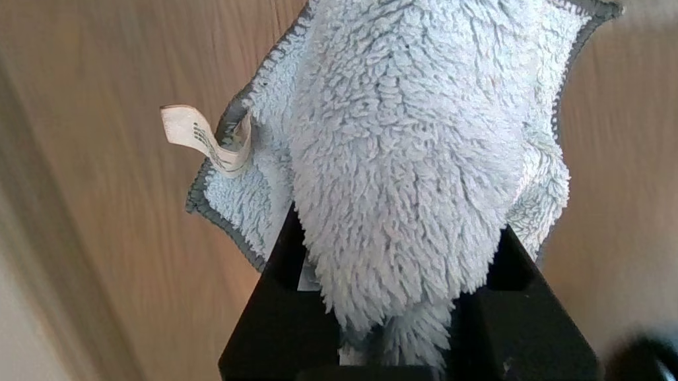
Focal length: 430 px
[INFO] farther object (the spot at pixel (154, 69) | the spot at pixel (618, 178)): the spot at pixel (618, 178)
[INFO] estimated depth of the spot at pixel (135, 188): 39.7 centimetres
[INFO] closer: the spot at pixel (666, 133) or the spot at pixel (636, 291): the spot at pixel (666, 133)
